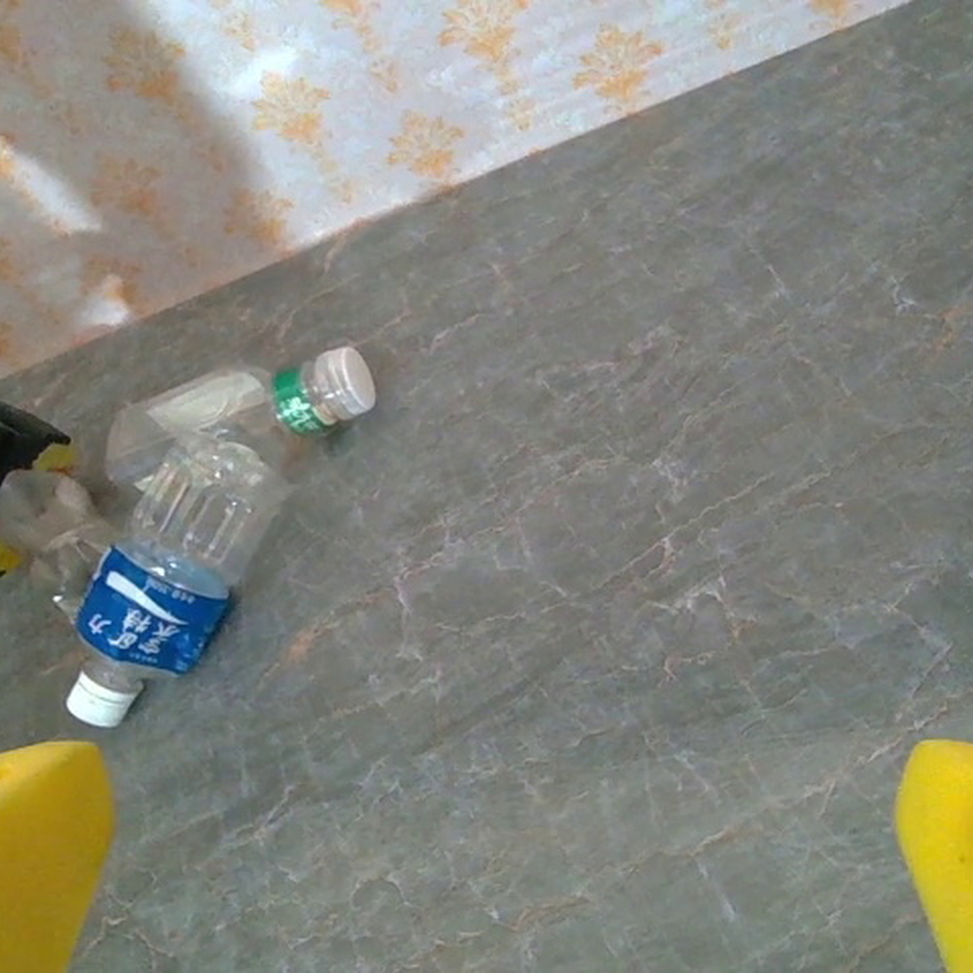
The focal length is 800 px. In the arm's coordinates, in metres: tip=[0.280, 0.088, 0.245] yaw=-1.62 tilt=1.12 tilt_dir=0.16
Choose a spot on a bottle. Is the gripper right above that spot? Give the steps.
Bottle: at (252, 406)
Going straight down, the gripper lands at: (773, 951)
Error right in the image ≈ -0.230 m
Error up in the image ≈ 0.276 m
Image right, in the arm's axes = (cos(yaw), sin(yaw)) = (cos(-1.62), sin(-1.62)) = (-0.049, -0.999)
Image up, in the arm's axes = (-sin(yaw), cos(yaw)) = (0.999, -0.049)
Move = error right * image right + error up * image up = -0.230 * (-0.049, -0.999) + 0.276 * (0.999, -0.049) = (0.287, 0.216) m
Target = tip + move = (0.280, 0.088) + (0.287, 0.216) = (0.567, 0.304) m
Length of the move = sqrt(0.287^2 + 0.216^2) = 0.359 m
Lined up (within 0.02 m)? 0.359 >= 0.02, so no
